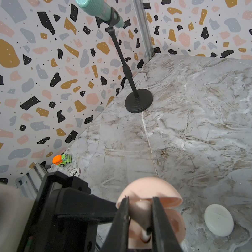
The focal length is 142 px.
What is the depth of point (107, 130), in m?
0.527
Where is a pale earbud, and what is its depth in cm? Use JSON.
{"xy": [140, 214], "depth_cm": 8.9}
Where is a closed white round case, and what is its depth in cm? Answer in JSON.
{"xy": [218, 220], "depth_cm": 26.6}
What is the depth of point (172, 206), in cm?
10.5
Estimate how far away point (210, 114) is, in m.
0.433
